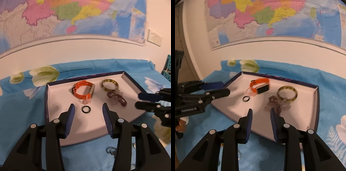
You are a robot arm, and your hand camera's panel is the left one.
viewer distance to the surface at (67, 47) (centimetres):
27
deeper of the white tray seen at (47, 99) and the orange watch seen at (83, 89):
orange watch
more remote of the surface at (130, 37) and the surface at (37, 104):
surface at (130, 37)
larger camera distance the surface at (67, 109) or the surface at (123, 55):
surface at (123, 55)
